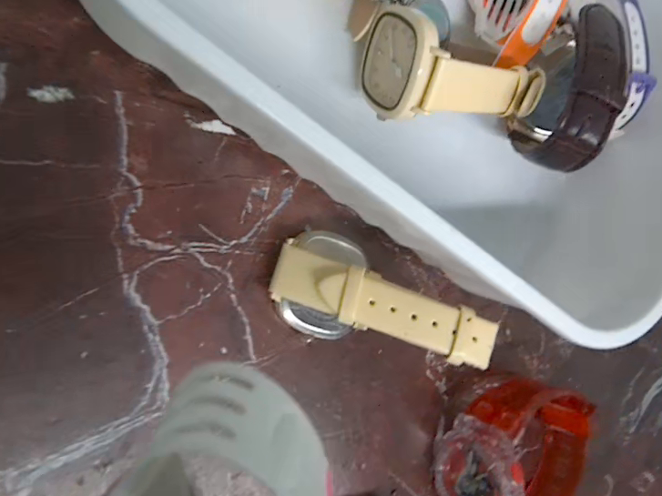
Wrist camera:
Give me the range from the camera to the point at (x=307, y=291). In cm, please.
Estimated at 20.3 cm.
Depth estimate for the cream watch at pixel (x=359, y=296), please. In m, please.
It's about 0.198 m away.
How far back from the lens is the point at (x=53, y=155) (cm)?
The point at (x=53, y=155) sits about 17.6 cm away.
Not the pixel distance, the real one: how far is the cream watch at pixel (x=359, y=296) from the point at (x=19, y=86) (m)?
Roughly 0.116 m.
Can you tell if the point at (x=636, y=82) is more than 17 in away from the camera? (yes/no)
no
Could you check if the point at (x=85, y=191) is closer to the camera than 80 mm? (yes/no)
no
